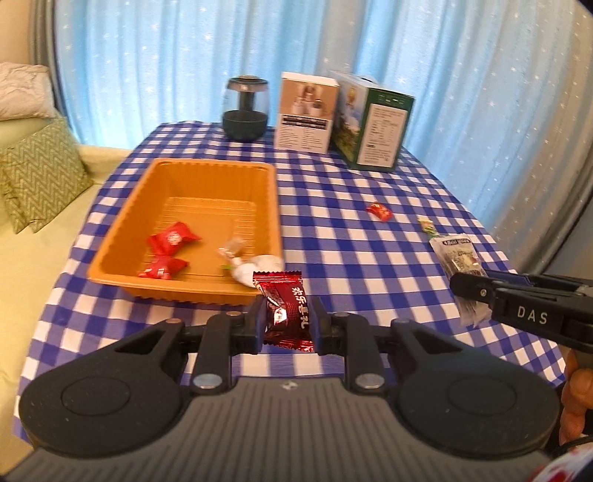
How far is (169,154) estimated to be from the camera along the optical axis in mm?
589

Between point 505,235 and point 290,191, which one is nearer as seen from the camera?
point 290,191

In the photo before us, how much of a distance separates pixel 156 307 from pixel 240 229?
0.594 feet

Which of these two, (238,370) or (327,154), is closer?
(238,370)

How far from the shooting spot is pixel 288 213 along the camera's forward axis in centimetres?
47.3

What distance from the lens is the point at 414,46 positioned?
2.143ft

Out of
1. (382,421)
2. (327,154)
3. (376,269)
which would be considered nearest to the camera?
(382,421)

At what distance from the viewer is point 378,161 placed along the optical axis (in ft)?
2.062

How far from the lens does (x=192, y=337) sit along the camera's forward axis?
8.9cm

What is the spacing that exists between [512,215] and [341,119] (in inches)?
40.03

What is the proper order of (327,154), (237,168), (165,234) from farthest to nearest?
(327,154)
(237,168)
(165,234)

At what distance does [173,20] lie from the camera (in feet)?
2.355

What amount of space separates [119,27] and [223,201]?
3.396 ft

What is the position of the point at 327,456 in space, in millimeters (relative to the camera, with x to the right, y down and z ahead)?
(7, 41, 38)

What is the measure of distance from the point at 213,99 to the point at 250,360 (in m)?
0.944

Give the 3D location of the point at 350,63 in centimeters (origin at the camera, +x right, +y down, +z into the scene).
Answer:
(18.7, -52.2, 71.5)

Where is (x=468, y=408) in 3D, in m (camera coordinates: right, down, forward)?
(0.040, 0.039, 0.043)

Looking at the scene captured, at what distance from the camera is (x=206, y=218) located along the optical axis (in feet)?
1.430

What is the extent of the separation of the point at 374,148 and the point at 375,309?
1.339 ft

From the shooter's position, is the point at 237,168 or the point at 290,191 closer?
the point at 237,168

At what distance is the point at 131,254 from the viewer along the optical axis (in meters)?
0.323

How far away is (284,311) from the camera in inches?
5.60

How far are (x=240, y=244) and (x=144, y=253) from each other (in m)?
0.141
